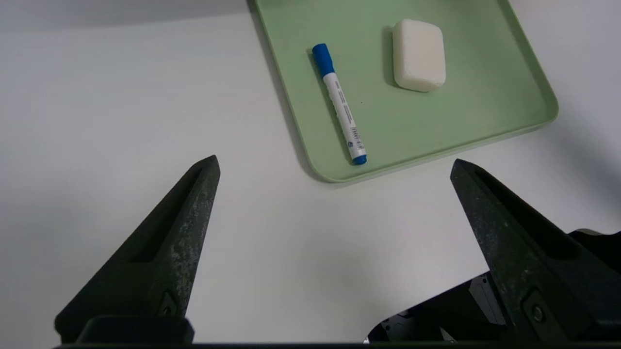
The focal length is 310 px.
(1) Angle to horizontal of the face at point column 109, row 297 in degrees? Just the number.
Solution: 42
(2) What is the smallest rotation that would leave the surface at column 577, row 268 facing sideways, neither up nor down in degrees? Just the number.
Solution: 42
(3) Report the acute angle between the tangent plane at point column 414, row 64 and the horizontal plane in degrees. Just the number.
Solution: 3
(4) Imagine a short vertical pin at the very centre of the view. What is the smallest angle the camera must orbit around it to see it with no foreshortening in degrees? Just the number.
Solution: 69
